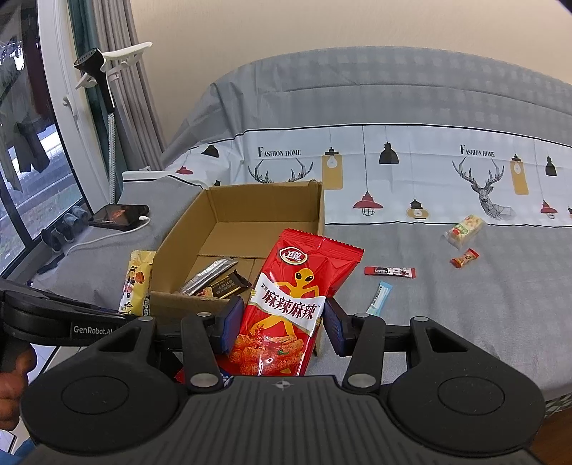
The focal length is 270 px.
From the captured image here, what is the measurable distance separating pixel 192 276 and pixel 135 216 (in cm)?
17.2

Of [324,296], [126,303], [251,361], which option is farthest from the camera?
[126,303]

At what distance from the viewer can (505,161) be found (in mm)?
586

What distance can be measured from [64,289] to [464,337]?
69.2 cm

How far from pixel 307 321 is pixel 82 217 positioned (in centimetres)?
285.6

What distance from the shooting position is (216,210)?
658 millimetres

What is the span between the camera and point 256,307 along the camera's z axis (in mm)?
144

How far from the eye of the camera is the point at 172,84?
0.97 metres

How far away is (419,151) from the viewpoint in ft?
2.19

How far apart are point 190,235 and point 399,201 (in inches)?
20.99

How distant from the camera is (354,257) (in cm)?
16.5

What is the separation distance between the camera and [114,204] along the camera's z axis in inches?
21.01

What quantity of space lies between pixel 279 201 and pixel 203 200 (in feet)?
0.59

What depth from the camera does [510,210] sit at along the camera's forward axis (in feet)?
1.84

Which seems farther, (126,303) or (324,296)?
(126,303)

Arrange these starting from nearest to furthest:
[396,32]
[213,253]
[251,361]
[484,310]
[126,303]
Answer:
[251,361]
[126,303]
[484,310]
[213,253]
[396,32]

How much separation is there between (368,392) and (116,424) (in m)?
0.06

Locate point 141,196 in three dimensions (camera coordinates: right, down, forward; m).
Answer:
(-0.340, -0.105, 0.567)

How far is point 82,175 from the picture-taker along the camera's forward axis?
0.96 m

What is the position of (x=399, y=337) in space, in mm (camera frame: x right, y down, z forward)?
(41, 35, 85)

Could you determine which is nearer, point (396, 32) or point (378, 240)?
point (378, 240)

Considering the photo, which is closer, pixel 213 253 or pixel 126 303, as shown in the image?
pixel 126 303

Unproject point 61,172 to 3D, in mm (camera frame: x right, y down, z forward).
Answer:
(-2508, -762, 2144)
